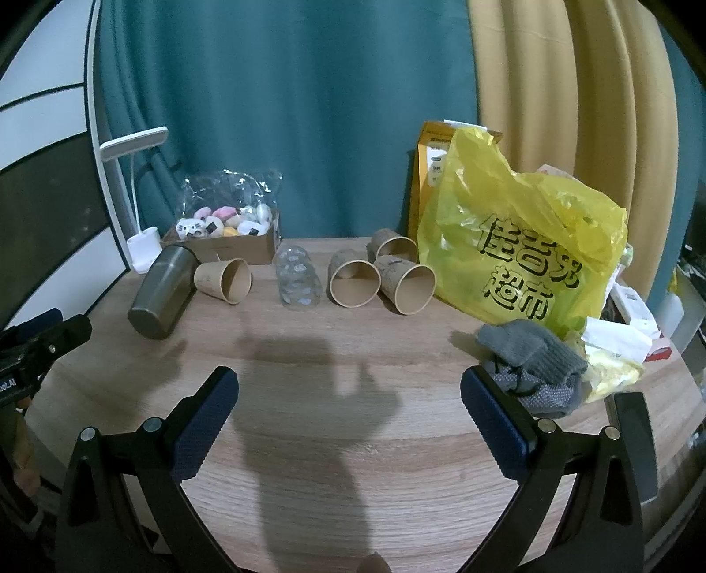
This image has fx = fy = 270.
**What's the depth to the surface at (282, 109) in inches?**
17.5 inches

**What's the depth to the surface at (480, 251) in inches?**
14.0 inches

**What's the depth to the surface at (310, 86) in inches?**
16.4 inches

**What's the depth to the surface at (234, 136) in inches?**
18.2 inches

**What's the depth to the surface at (497, 153) in inches?**
10.5 inches

**What's the depth to the surface at (349, 200) in inches?**
21.7 inches

**Range to the surface at (206, 293) in inches?**
16.5 inches

**What is the distance between the surface at (349, 200) and the surface at (497, 153), measured point to point in inches?**
13.3 inches

